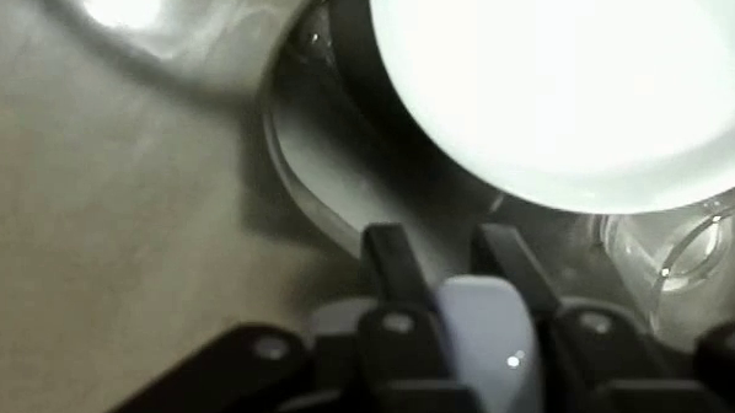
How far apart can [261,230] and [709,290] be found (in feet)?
0.830

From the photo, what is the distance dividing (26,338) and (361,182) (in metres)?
0.136

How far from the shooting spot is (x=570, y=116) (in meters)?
0.316

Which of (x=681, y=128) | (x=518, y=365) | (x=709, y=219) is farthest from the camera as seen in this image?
(x=709, y=219)

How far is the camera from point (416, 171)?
0.331 m

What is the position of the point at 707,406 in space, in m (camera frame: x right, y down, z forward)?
(0.036, 0.022, 0.101)

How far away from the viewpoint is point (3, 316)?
0.646 ft

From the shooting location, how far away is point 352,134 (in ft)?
1.048

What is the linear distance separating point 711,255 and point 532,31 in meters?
0.127

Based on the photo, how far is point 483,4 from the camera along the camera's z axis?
315mm

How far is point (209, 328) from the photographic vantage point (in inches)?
7.94

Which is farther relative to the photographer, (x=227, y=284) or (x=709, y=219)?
(x=709, y=219)

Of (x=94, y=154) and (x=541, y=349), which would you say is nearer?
(x=541, y=349)

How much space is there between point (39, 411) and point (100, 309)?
3.1 cm

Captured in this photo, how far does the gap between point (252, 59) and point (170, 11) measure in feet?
0.062

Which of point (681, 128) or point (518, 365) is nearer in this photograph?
point (518, 365)

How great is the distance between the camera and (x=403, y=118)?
32.5 centimetres

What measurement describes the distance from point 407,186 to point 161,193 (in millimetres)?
150

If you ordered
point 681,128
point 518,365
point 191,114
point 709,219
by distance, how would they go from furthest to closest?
1. point 709,219
2. point 681,128
3. point 191,114
4. point 518,365

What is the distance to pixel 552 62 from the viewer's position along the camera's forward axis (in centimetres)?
32.1

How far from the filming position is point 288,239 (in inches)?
7.70

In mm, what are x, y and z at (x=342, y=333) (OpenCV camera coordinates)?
(-4, 18, 131)

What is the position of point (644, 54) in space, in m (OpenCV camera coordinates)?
(0.097, -0.053, 0.328)
